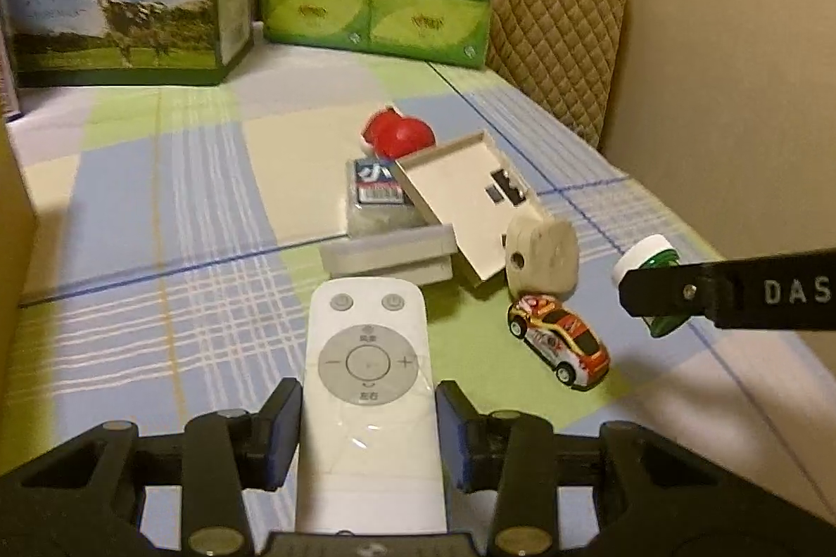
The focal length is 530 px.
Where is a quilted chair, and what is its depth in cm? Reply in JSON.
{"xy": [561, 8], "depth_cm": 73.3}
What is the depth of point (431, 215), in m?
0.298
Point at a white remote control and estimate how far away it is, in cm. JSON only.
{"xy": [367, 353], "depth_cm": 16.0}
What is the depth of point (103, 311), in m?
0.277
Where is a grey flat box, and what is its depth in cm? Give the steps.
Location: (388, 254)
Edge pixels: (326, 271), (456, 250)
Apparent size = √((456 − 326)² + (271 − 250)²) = 132 px
True size ≈ 6.6 cm
Distance from the camera = focal length × true size / apparent size = 530 × 6.6 / 132 = 26.5 cm
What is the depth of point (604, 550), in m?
0.055
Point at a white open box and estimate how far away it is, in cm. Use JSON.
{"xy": [473, 205], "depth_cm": 31.9}
